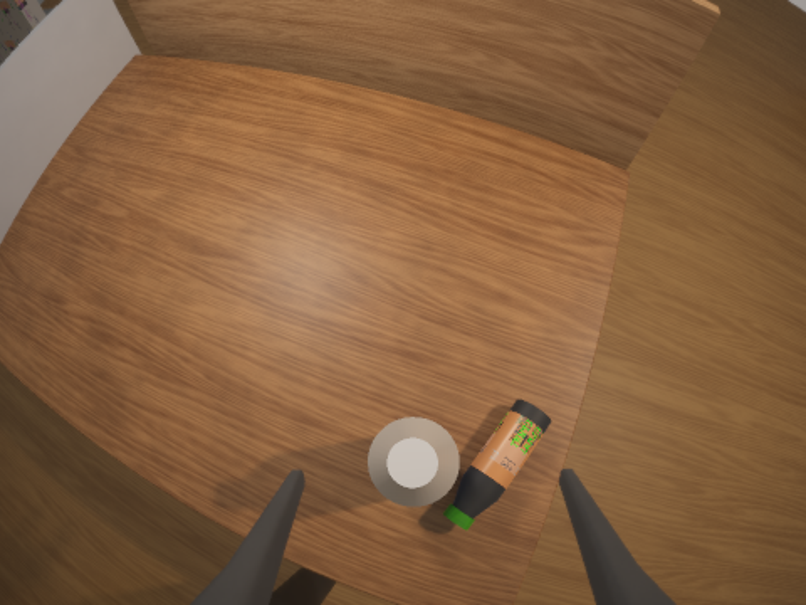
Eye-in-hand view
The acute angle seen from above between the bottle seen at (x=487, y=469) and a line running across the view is 52°.
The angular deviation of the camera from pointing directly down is 20°.
